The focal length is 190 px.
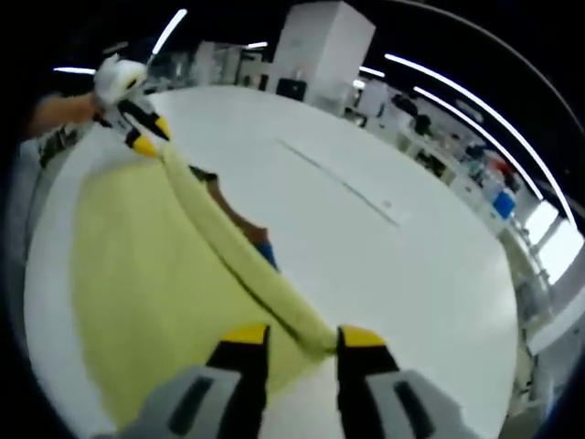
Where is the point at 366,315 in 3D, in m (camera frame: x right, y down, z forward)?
(0.061, 0.072, 0.157)

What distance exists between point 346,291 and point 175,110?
77.7 cm

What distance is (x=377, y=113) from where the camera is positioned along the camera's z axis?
1.762m

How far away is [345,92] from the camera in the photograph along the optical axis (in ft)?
6.133

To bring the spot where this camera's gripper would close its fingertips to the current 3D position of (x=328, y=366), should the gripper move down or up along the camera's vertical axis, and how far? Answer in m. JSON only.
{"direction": "down", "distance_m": 0.041}

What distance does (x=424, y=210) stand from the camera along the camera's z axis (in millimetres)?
349

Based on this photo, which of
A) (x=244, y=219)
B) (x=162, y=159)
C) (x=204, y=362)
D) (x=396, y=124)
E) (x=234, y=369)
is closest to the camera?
(x=234, y=369)

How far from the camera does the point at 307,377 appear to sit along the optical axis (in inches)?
4.38

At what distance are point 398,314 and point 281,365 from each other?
12.7 cm

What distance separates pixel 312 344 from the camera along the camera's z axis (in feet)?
0.402

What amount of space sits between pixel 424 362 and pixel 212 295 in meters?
0.206

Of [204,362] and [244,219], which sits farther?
[244,219]

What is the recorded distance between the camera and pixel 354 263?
197mm

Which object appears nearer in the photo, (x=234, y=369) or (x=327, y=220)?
(x=234, y=369)

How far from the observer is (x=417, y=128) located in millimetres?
3556

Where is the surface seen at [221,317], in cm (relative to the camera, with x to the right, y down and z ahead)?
(-5.4, 5.6, 11.7)

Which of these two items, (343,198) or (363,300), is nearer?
(363,300)

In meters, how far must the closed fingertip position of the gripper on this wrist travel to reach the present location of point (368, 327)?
0.060

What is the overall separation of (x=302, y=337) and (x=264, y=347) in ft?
0.166

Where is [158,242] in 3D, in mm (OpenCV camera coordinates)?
(-132, 5, 145)

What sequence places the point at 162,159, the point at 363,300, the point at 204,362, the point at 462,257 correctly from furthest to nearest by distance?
the point at 462,257 > the point at 162,159 > the point at 363,300 > the point at 204,362

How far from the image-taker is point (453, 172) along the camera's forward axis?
150.2 cm

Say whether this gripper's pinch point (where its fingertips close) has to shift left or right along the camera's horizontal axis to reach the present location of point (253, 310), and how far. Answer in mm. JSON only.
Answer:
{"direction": "left", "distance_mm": 44}

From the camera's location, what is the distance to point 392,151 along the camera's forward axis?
2.136 feet

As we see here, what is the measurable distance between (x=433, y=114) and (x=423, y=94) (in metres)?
0.701

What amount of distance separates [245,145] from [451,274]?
43.0cm

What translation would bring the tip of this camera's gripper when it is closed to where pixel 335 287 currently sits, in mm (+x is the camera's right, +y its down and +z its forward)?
(23, -9, 44)
